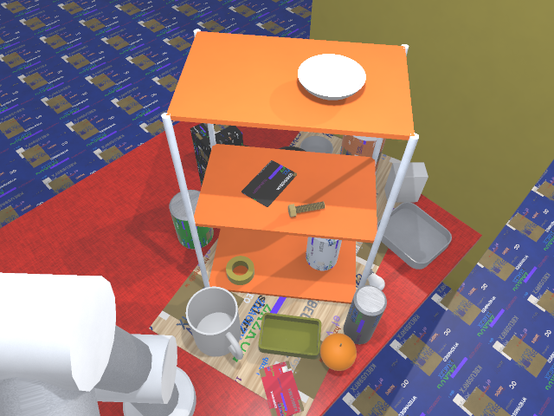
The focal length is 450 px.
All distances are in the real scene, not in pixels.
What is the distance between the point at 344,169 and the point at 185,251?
37.5cm

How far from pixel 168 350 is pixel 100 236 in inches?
17.47

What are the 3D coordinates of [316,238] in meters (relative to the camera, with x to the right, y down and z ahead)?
(0.070, 0.055, 0.809)

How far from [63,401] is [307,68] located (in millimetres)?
430

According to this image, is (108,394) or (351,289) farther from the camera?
(351,289)

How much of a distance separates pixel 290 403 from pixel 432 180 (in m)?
0.825

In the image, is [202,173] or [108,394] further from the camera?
[202,173]

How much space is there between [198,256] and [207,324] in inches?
5.67

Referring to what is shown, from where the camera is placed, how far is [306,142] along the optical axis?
1.094m

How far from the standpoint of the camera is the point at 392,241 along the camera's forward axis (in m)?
0.941

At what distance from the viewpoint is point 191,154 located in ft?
3.567

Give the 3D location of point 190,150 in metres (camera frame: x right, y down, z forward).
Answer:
(-0.209, -0.139, 1.096)

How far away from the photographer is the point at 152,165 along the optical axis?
106.4 cm

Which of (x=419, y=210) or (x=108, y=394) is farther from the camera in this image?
(x=419, y=210)

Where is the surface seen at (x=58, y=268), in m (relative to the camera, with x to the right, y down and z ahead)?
(-0.435, 0.120, 0.900)

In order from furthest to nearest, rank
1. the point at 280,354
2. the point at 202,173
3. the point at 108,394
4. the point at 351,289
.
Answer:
the point at 202,173 → the point at 351,289 → the point at 280,354 → the point at 108,394

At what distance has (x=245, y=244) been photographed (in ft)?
3.041

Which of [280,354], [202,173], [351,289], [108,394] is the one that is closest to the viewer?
[108,394]

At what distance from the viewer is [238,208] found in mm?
712

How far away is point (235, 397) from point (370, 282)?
323 mm

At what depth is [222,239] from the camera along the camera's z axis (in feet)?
3.064

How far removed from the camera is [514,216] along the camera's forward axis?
1739mm

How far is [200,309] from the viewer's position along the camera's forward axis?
802mm
